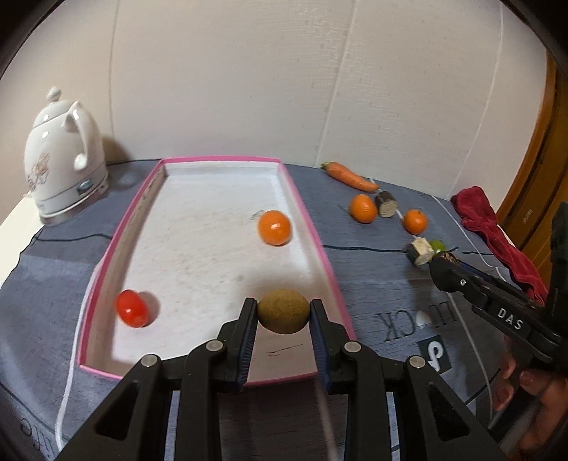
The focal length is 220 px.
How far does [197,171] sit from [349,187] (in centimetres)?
25.6

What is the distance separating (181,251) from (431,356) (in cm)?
26.7

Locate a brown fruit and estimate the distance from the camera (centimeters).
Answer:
(283, 311), 10.6 centimeters

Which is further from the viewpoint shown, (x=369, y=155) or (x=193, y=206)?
(x=369, y=155)

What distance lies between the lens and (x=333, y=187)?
34.8 cm

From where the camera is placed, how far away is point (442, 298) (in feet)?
0.693

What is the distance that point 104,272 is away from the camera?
0.136 meters

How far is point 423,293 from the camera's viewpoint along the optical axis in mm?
212

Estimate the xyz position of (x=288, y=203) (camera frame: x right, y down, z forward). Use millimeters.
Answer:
(9, -56, 275)

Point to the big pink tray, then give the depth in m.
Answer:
(312,234), 0.206 m

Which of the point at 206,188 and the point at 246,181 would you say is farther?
the point at 246,181

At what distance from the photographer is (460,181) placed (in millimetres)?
425

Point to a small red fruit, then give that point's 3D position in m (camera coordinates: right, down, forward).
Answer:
(132, 307), at (-0.107, 0.043, 0.125)

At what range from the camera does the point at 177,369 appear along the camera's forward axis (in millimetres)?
67

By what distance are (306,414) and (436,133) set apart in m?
0.529

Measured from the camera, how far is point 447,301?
8.16 inches

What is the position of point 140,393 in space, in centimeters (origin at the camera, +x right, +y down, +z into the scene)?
(-4.5, 4.7, 4.6)

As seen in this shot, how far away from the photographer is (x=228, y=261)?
200mm

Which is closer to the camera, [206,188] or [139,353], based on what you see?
[139,353]

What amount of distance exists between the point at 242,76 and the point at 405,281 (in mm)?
371
